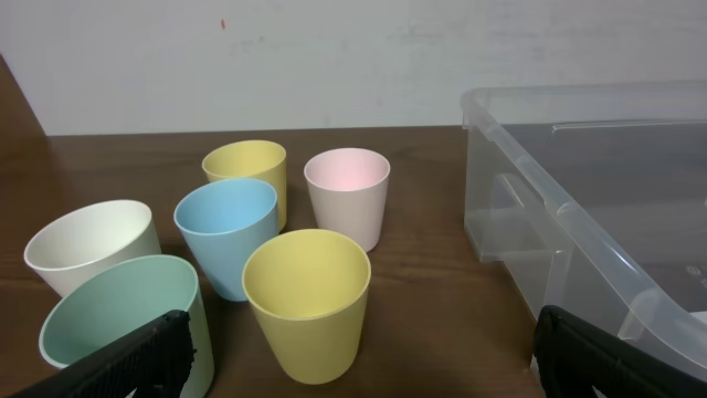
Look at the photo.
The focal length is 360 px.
State whether the green cup at (148, 286) appears left or right of the gripper. -> left
Nearer to the end effector: the yellow cup at (307, 269) or the container at (620, 137)? -> yellow cup
